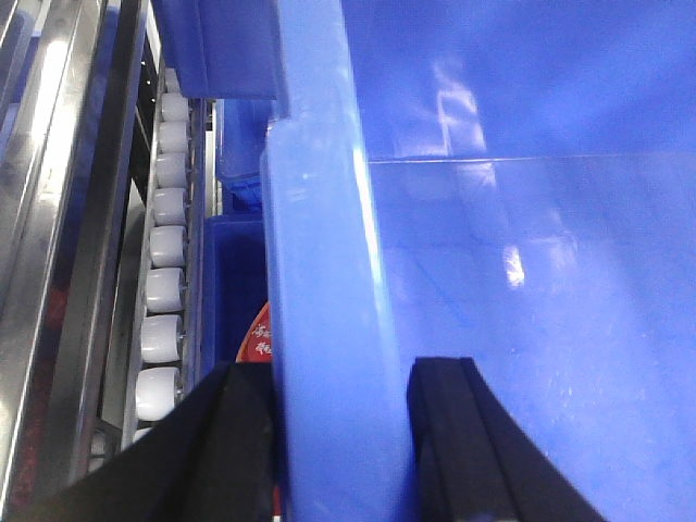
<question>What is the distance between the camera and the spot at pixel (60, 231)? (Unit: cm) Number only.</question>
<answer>36.7</answer>
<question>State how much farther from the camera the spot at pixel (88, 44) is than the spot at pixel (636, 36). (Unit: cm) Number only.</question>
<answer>21.5</answer>
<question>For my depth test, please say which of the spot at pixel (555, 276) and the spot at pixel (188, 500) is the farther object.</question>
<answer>spot at pixel (555, 276)</answer>
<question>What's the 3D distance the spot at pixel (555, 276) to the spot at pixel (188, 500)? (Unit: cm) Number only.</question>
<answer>27.9</answer>
